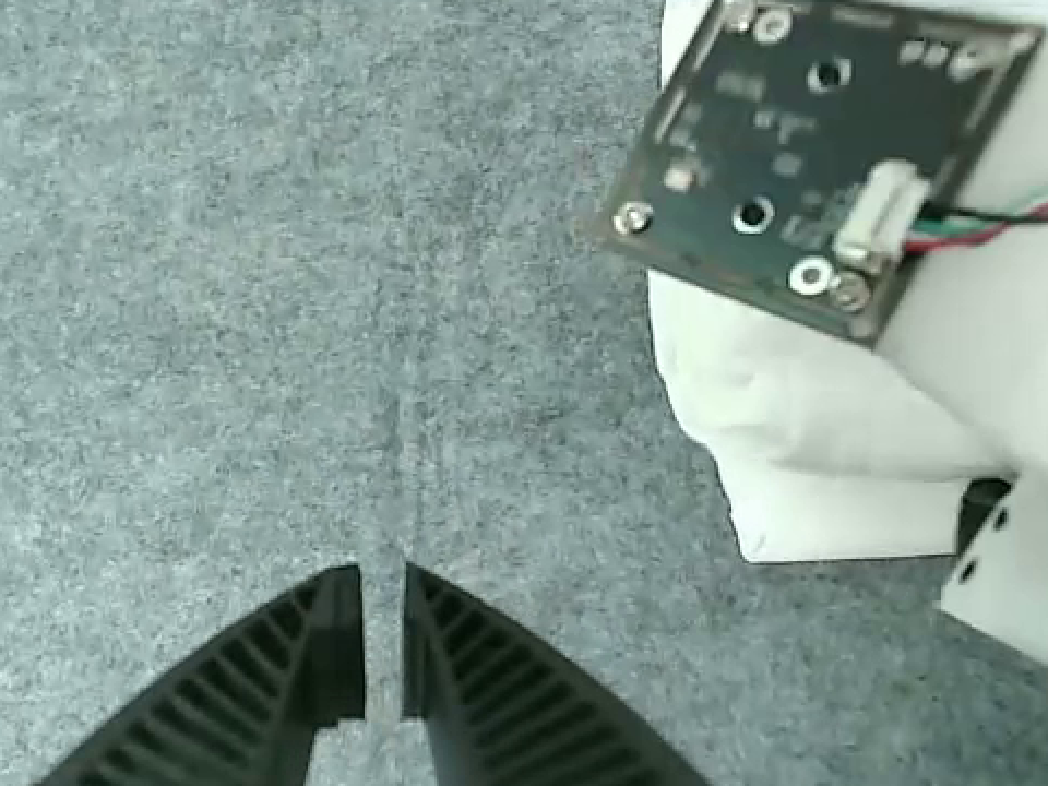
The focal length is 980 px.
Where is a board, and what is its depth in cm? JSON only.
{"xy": [819, 121], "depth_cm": 13.5}
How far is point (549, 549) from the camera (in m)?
0.261
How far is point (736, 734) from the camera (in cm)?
25.1
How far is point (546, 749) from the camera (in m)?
0.096
